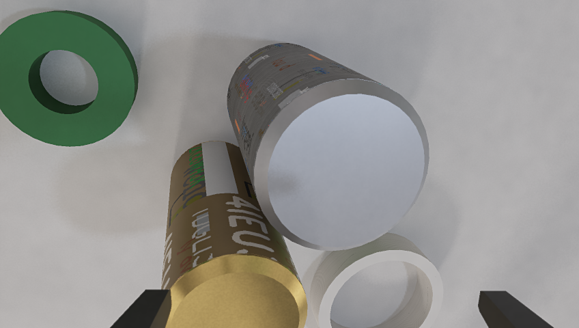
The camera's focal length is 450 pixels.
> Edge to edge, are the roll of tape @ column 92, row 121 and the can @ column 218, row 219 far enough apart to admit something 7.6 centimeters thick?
No
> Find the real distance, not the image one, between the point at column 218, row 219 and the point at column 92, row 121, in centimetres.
~10.4 centimeters
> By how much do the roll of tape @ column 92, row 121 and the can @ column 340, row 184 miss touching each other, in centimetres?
~4.9 centimeters
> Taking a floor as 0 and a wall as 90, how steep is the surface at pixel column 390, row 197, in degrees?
~0°
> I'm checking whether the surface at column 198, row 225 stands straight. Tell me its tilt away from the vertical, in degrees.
~0°
